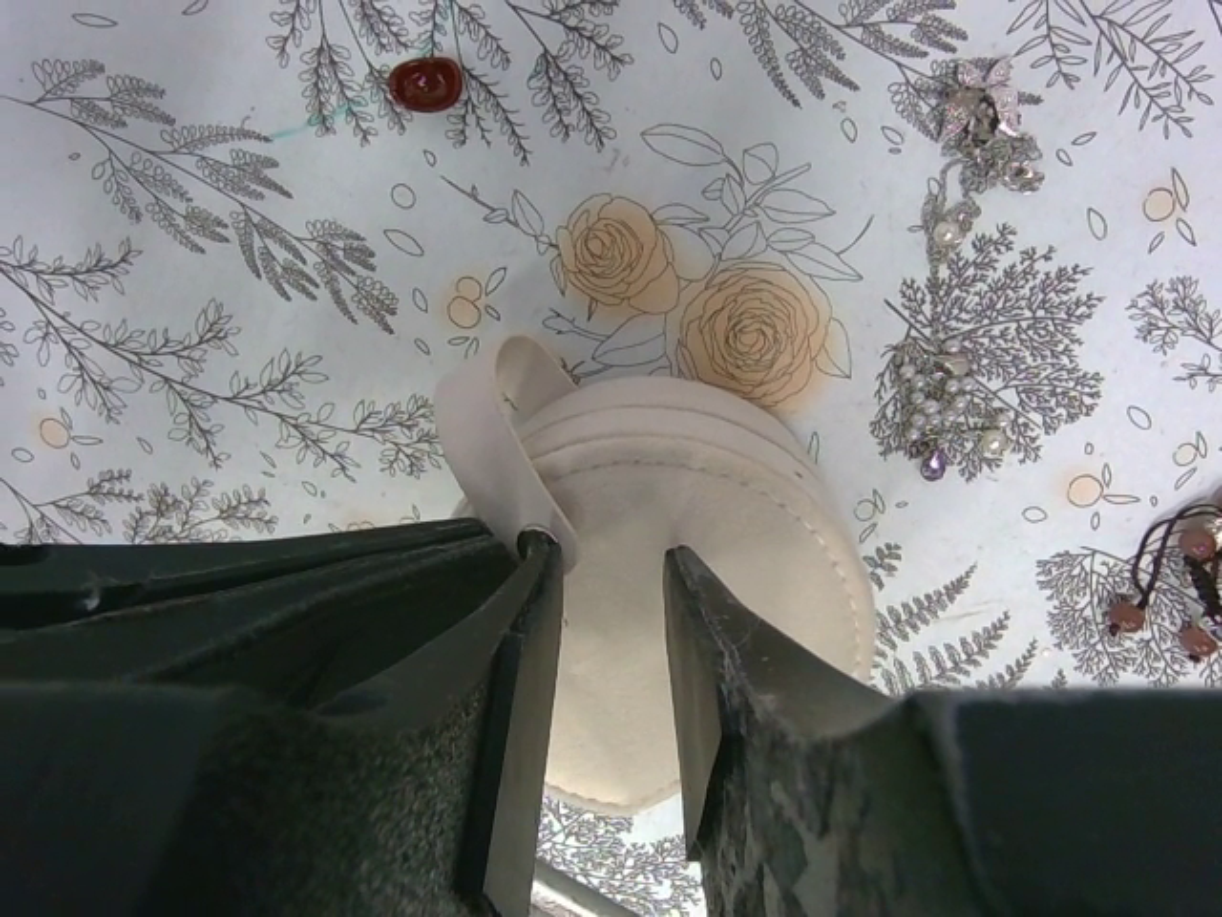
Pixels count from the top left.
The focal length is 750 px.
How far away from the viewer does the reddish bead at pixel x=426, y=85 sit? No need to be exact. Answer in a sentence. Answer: The camera's distance to the reddish bead at pixel x=426, y=85 comes out to 7 in.
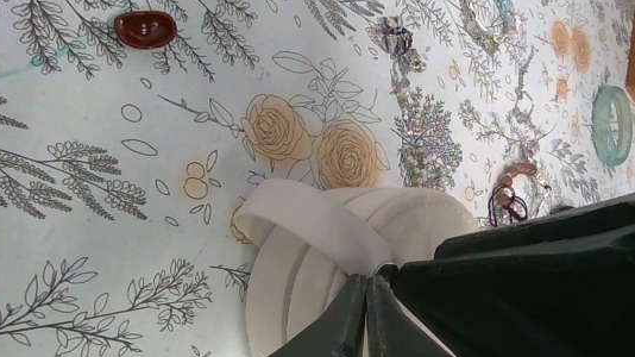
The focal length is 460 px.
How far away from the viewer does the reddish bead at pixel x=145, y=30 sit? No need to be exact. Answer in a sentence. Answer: The camera's distance to the reddish bead at pixel x=145, y=30 comes out to 6 in.
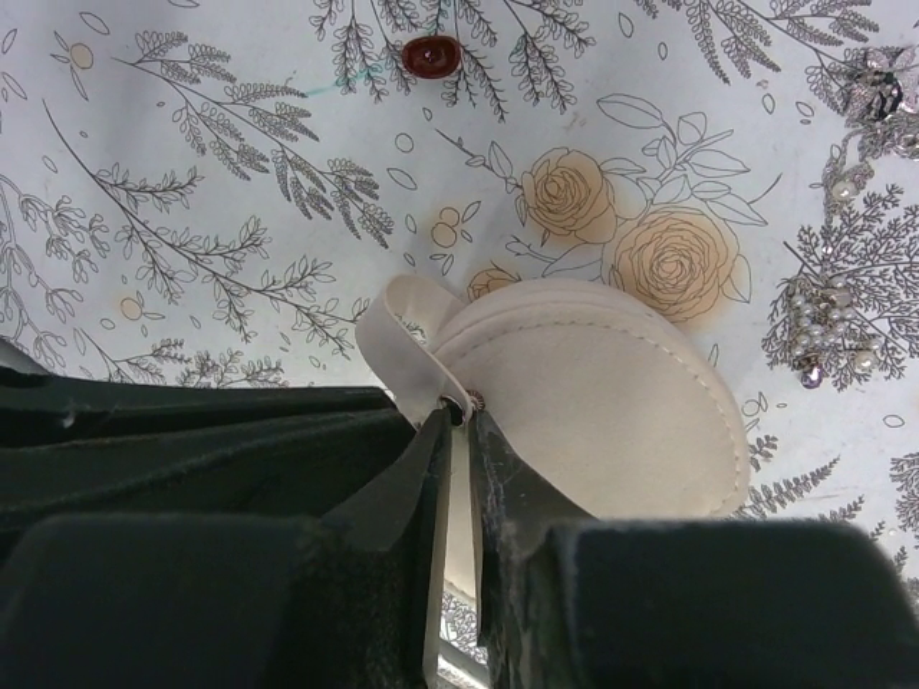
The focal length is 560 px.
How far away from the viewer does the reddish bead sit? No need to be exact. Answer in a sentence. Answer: The camera's distance to the reddish bead comes out to 7 in.
